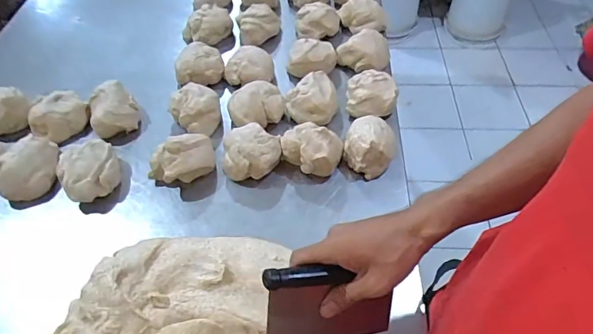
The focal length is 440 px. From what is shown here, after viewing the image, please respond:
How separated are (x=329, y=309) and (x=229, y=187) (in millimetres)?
305

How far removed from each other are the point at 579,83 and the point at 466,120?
1.800 ft

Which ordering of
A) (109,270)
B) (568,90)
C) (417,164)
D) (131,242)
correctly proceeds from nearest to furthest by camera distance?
(109,270), (131,242), (417,164), (568,90)

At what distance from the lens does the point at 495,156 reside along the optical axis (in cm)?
44.3

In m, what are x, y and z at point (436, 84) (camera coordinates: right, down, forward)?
(0.630, -0.370, 1.953)

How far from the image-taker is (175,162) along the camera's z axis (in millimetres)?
672

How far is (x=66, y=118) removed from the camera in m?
0.75

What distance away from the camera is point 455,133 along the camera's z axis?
180.3 centimetres

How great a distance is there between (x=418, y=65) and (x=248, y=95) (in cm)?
142.2

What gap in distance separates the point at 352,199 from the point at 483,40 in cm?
174.5

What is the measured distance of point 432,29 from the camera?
211.8cm

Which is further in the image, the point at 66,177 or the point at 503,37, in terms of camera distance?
the point at 503,37

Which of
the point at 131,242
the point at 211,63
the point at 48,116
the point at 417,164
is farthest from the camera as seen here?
the point at 417,164

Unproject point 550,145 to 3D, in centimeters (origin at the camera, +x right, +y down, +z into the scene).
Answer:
(23.9, -2.0, 41.0)

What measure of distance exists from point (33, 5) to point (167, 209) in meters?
1.15

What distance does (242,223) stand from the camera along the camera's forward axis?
2.185 feet

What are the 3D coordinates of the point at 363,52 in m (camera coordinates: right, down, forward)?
(0.130, -0.223, 0.850)

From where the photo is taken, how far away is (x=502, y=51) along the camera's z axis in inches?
80.81

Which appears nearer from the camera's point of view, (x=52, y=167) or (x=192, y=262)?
(x=192, y=262)

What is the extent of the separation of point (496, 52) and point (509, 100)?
0.930 ft

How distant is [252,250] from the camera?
1.898 feet

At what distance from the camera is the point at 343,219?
26.14 inches
